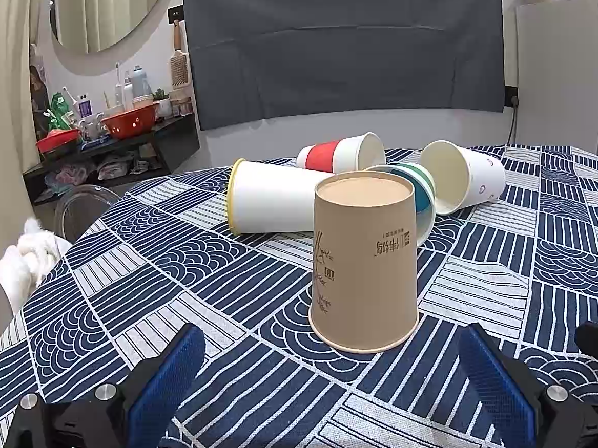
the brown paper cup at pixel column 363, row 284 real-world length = 10.1 cm.
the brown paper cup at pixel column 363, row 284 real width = 5.3 cm.
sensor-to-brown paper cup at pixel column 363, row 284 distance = 15.2 cm.
